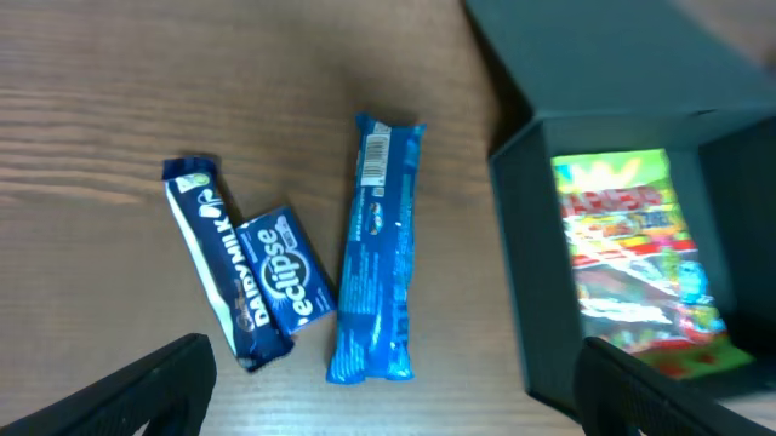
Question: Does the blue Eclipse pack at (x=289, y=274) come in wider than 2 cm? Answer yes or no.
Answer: yes

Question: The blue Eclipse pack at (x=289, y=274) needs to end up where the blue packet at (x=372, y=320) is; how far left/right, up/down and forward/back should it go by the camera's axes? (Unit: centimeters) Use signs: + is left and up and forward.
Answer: (-5.5, -2.7, -1.2)

